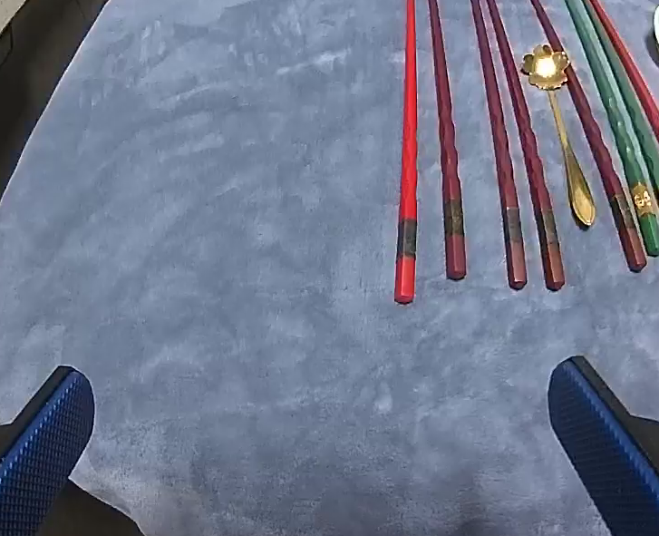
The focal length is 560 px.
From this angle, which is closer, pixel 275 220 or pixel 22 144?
pixel 275 220

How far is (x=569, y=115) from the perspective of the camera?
28.5 cm

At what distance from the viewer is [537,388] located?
222 millimetres

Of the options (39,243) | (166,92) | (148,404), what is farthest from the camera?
(166,92)

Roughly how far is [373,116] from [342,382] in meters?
0.146

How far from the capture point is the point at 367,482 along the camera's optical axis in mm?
213

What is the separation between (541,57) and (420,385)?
0.197 meters

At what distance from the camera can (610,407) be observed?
9.0 cm

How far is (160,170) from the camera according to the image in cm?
29.3

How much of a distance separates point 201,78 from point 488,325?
222 millimetres

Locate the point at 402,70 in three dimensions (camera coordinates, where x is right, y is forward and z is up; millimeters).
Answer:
(43, 309, 115)

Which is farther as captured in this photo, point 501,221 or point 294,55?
point 294,55

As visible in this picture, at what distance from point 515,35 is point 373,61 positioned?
9.4 centimetres

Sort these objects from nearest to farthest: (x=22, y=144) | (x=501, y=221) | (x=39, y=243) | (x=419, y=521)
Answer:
(x=419, y=521) → (x=501, y=221) → (x=39, y=243) → (x=22, y=144)

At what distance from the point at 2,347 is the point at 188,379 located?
0.110 meters

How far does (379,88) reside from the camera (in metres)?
0.305

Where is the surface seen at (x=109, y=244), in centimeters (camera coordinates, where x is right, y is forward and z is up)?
(-11.5, 27.6, 1.0)

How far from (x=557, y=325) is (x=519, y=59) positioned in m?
0.169

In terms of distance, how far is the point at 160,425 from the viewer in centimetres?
23.2

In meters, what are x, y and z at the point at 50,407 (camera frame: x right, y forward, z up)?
(-0.052, 0.094, -0.028)

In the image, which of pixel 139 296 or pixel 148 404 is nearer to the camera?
pixel 148 404

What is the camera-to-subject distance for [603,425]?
88 millimetres

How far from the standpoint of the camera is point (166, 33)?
0.351 m
